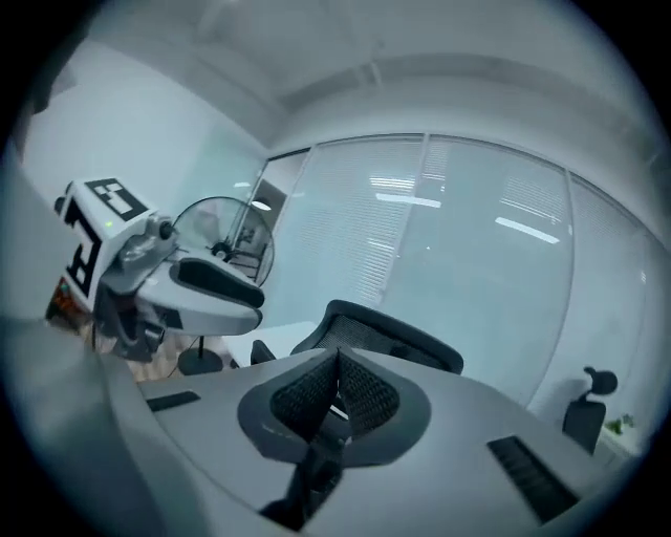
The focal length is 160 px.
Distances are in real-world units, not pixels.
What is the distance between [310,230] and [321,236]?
120 mm

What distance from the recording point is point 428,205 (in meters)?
0.811

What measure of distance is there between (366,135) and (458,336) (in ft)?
5.079

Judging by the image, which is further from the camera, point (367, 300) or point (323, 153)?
point (323, 153)

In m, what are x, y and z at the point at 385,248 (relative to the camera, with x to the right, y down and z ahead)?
(0.278, -0.128, 0.899)

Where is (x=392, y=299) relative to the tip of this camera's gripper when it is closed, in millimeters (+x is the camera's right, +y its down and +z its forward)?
(310, 110, 734)

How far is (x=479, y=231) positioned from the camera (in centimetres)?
66.0

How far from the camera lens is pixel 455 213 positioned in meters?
0.732

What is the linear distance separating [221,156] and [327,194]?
1.517 m

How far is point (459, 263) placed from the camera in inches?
27.44

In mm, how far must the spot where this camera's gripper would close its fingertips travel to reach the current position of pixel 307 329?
888

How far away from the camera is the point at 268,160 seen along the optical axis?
184.9cm

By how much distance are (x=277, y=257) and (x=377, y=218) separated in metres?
0.876

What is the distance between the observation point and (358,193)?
1.038 meters

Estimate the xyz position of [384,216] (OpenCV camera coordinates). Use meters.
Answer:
(0.287, -0.329, 0.928)

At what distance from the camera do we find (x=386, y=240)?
35.50 inches

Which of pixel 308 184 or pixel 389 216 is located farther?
pixel 308 184

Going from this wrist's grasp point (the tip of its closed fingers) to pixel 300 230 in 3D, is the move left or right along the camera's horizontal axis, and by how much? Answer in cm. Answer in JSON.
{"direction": "left", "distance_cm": 29.2}

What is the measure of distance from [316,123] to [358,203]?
1.347 m

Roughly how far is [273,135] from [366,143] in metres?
1.589

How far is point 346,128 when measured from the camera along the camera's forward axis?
1.179 metres

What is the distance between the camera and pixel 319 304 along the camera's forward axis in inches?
41.44

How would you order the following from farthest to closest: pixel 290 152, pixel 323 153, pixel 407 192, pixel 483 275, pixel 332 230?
1. pixel 290 152
2. pixel 323 153
3. pixel 332 230
4. pixel 407 192
5. pixel 483 275

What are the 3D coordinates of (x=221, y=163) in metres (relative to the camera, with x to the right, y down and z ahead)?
(-1.375, -1.270, 1.421)

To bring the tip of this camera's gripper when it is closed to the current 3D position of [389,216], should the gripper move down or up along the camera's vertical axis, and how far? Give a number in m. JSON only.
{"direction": "up", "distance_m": 0.378}

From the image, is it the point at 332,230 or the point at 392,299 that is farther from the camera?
the point at 332,230

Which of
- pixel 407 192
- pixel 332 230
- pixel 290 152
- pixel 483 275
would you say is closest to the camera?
pixel 483 275
